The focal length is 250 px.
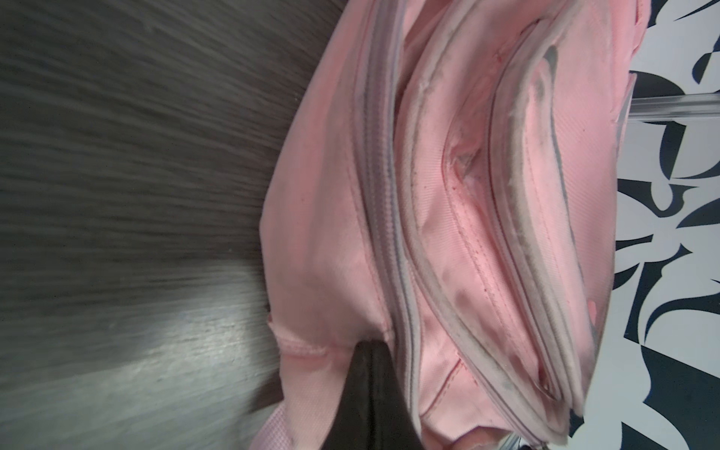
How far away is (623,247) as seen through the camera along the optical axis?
57.4 cm

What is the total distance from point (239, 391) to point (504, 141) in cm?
14.3

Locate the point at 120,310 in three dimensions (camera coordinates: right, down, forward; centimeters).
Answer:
(-7.9, 2.8, 8.0)

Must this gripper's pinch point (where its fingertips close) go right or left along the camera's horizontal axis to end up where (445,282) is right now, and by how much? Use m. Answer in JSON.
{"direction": "right", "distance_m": 0.029}

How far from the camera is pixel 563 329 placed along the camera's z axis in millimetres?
112

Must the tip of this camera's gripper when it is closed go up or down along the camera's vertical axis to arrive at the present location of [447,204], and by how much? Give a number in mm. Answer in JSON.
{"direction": "up", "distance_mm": 55}

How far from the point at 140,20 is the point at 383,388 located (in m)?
0.12

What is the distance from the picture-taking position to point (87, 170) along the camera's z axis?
2.73 inches

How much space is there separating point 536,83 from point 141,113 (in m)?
0.12

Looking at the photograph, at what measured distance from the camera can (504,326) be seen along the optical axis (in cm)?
10.8

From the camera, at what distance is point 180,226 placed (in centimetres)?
8.6

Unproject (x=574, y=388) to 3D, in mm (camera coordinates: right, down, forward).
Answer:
(107, 84, 131)

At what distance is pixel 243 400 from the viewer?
115 mm

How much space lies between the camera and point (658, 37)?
40.4 centimetres

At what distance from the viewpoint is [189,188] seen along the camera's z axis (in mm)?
85

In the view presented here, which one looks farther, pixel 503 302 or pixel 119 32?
pixel 503 302

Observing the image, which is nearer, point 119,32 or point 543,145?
point 119,32

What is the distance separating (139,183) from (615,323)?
2.740 ft

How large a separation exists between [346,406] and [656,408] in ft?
2.69

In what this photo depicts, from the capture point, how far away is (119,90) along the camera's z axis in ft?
0.23

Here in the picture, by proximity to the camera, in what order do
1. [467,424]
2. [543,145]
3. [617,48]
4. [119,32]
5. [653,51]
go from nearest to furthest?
[119,32] < [543,145] < [467,424] < [617,48] < [653,51]

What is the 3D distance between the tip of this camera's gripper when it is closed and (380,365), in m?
0.02

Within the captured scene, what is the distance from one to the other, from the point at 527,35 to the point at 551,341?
120 millimetres

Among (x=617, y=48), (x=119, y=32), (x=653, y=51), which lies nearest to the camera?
(x=119, y=32)

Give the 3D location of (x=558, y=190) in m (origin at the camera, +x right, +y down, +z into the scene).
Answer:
(0.074, -0.009, 0.098)

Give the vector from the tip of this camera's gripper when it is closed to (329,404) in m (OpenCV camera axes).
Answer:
(-0.014, 0.017, 0.003)
